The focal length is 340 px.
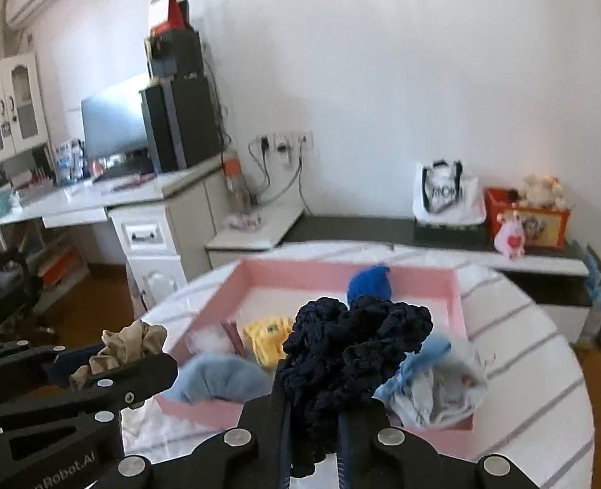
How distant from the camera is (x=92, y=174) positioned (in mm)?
1934

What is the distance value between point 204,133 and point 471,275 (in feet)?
4.442

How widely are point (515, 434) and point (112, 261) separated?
2.666m

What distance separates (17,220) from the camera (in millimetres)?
1601

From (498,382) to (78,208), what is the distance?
1.667 metres

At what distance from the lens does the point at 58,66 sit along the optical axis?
1.734 metres

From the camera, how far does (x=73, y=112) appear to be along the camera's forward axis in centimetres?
185.6

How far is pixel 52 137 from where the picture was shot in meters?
2.000

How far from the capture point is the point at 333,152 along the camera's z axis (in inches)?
60.50

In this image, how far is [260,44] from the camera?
139.5cm

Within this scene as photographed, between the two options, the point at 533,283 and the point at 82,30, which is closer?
the point at 533,283

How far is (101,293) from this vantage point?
6.913 ft

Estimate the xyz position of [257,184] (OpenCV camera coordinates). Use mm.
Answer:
(-215, -305, 1707)

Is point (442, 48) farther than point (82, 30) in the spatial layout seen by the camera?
No

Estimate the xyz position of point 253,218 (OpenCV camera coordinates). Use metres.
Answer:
(-0.215, -0.118, 1.556)

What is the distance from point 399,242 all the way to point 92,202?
52.76 inches

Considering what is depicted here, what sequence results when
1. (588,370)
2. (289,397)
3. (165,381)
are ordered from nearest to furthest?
1. (289,397)
2. (165,381)
3. (588,370)

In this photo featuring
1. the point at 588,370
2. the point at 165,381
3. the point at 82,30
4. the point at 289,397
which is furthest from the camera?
the point at 82,30

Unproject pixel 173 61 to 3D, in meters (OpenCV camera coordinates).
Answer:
(-0.544, -0.801, 1.263)

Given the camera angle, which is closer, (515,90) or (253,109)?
(515,90)

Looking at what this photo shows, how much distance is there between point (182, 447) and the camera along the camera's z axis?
274 millimetres

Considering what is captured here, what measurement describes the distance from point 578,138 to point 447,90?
0.660 metres

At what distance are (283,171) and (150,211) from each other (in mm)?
668
